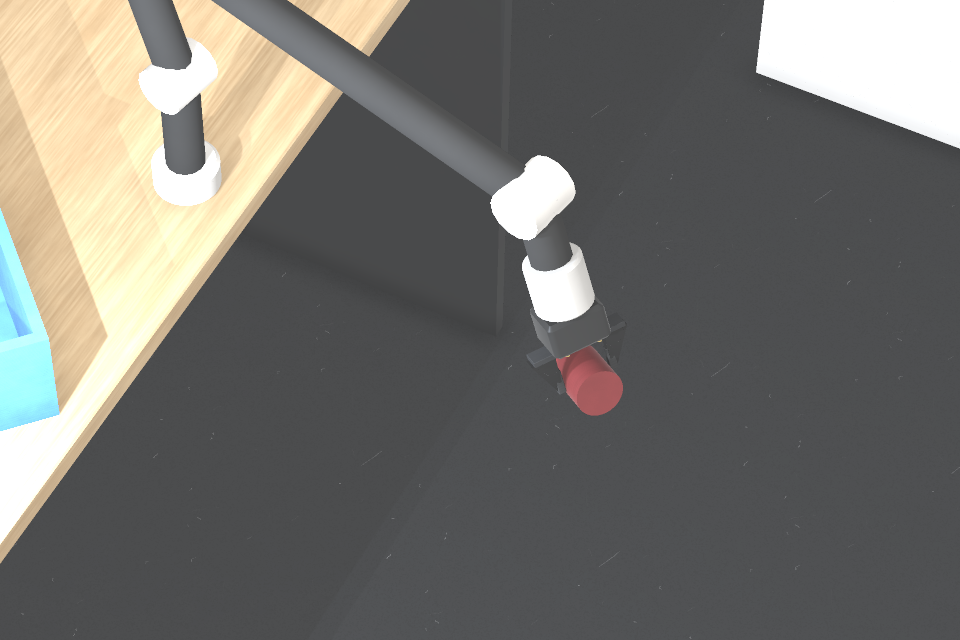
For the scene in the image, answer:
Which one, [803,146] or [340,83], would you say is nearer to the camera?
[340,83]

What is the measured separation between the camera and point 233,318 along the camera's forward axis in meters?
4.427

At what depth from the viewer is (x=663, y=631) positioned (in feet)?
13.533

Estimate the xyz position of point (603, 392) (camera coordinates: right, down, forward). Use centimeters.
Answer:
(11.8, 6.9, 315.2)

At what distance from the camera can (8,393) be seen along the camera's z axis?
3.185m

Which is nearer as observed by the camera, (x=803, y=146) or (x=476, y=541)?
(x=476, y=541)

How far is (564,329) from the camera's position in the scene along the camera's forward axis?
122.20 inches

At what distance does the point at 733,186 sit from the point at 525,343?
40.4 cm

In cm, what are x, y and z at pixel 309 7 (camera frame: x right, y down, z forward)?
(-18.5, -33.9, 358.7)

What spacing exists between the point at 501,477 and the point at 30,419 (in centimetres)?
114.6

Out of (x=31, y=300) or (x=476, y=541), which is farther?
(x=476, y=541)

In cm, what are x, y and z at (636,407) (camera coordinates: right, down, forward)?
(20.6, 11.5, 434.3)

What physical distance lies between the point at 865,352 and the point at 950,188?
32.2 cm

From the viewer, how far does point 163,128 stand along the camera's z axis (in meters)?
3.352

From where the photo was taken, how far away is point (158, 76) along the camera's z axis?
3268 millimetres

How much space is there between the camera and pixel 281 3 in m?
3.111

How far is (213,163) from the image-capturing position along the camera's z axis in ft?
11.152

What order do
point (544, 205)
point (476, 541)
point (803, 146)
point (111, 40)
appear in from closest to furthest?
point (544, 205) < point (111, 40) < point (476, 541) < point (803, 146)

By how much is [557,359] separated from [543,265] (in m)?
0.143

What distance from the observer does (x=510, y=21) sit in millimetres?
3960

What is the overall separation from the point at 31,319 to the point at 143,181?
12.40 inches

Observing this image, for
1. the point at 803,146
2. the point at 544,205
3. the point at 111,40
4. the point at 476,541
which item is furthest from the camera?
the point at 803,146

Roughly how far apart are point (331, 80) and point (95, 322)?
15.69 inches
